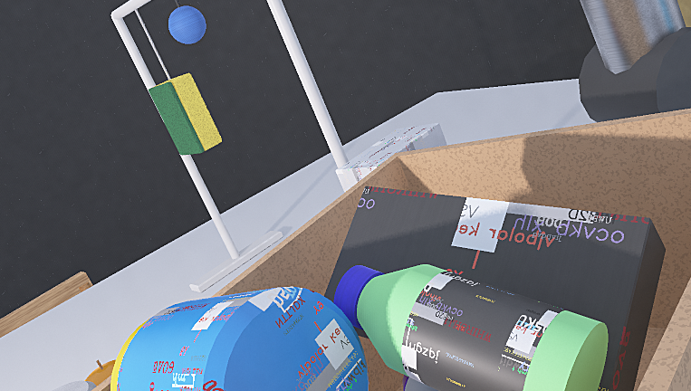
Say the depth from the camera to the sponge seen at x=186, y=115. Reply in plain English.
Along the camera's viewing axis, the sponge seen at x=186, y=115 is 82.6 centimetres out.
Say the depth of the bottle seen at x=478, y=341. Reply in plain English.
Along the camera's viewing axis, the bottle seen at x=478, y=341 is 26.9 centimetres out.
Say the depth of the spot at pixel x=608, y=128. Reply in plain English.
Along the camera's viewing axis, the spot at pixel x=608, y=128 is 44.8 centimetres out.
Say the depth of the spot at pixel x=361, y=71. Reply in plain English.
Along the camera's viewing axis, the spot at pixel x=361, y=71 is 272.5 centimetres out.
